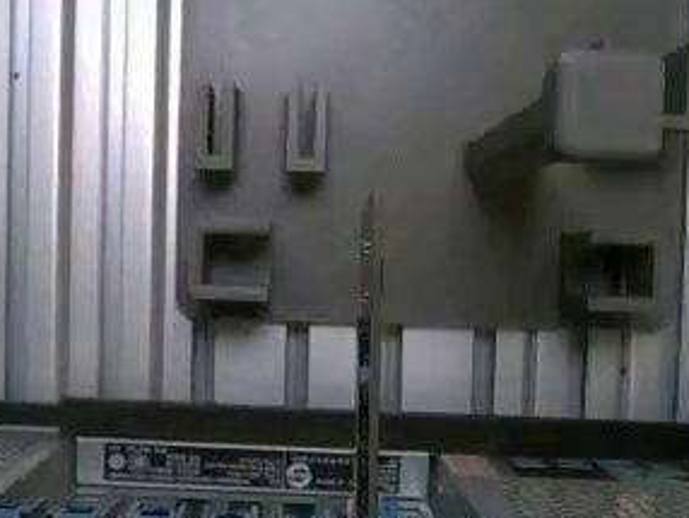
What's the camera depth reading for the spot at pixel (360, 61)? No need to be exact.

~39 cm

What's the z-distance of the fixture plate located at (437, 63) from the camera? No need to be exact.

~39 cm

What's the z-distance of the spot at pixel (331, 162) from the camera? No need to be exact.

~39 cm

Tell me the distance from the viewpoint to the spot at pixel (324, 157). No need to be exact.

~37 cm

